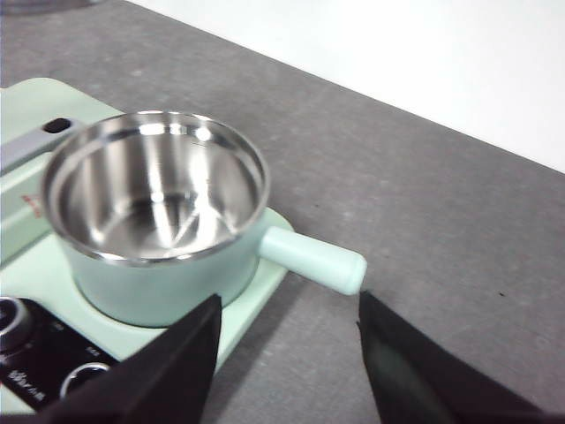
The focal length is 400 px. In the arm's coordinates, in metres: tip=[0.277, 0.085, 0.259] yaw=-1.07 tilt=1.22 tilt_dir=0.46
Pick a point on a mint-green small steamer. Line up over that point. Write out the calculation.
Mint-green small steamer: at (154, 196)
Spot straight below the gripper: below the image
Gap right in the image: about -0.108 m
Gap up in the image: about 0.202 m
Image right, in the arm's axes = (cos(yaw), sin(yaw)) = (cos(-1.07), sin(-1.07)) = (0.480, -0.877)
Image up, in the arm's axes = (-sin(yaw), cos(yaw)) = (0.877, 0.480)
Move = gap right * image right + gap up * image up = -0.108 * (0.480, -0.877) + 0.202 * (0.877, 0.480) = (0.125, 0.192) m
Target = tip + move = (0.277, 0.085) + (0.125, 0.192) = (0.402, 0.277) m
Distance to move = sqrt(0.125^2 + 0.192^2) = 0.229 m
Lined up already (within 0.02 m)? 0.229 >= 0.02, so no
